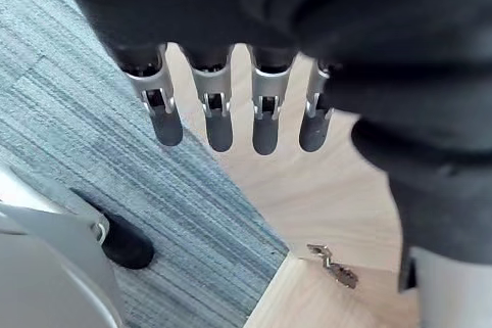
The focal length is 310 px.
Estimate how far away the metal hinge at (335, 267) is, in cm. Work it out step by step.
Actual size ~ 10.5 cm
Opposite edges: (312, 244), (355, 286)
Size in the image = sqrt((355 - 312)**2 + (286 - 244)**2) = 60 px
Distance from the camera = focal length * actual size / size in the image = 310 * 10.5 / 60 = 54.2 cm
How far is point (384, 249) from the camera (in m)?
0.382
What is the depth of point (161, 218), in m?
0.587
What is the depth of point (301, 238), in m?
0.548
